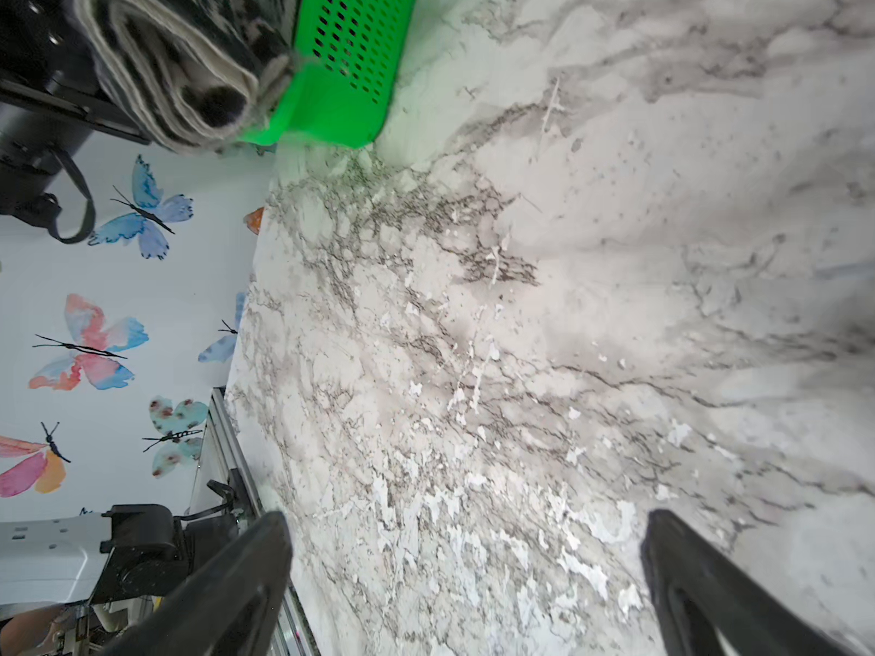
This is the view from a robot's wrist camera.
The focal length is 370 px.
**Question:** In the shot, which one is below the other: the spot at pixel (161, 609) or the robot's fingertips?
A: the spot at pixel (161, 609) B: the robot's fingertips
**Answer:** A

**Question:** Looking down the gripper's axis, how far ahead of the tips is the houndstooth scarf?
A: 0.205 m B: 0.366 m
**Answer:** A

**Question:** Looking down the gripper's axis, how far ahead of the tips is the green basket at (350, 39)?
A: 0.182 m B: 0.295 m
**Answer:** B

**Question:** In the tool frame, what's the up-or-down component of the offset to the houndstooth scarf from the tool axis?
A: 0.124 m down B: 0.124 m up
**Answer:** B

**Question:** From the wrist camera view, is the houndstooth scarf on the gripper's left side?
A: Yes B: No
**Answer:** A

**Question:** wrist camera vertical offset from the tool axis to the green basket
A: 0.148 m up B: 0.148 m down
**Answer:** A

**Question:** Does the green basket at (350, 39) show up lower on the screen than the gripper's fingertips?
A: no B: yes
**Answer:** A

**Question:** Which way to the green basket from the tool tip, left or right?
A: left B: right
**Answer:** A

